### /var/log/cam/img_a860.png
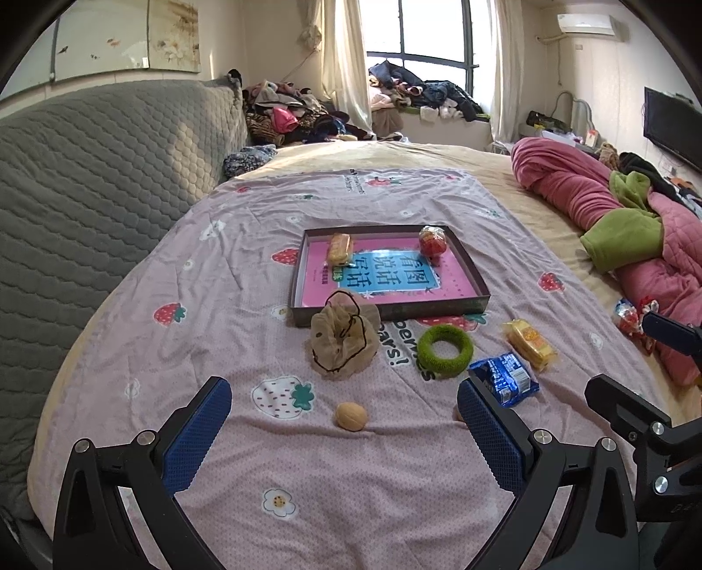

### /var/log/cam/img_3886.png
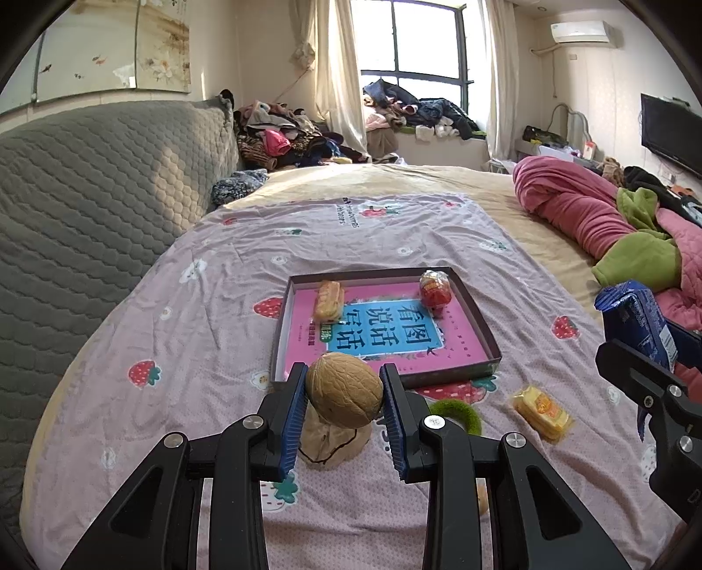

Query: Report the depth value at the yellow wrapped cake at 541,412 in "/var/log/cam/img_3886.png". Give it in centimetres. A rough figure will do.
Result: 24 centimeters
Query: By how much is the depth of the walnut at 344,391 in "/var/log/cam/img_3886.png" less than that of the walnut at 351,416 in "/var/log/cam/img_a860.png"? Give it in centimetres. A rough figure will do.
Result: 16 centimeters
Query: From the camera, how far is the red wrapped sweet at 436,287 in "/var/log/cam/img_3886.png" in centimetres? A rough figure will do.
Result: 41 centimeters
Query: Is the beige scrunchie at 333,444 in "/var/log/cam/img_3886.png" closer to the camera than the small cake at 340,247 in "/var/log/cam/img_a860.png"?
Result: yes
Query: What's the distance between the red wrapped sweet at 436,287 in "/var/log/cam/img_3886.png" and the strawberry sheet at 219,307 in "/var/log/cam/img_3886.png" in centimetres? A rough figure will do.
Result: 38 centimeters
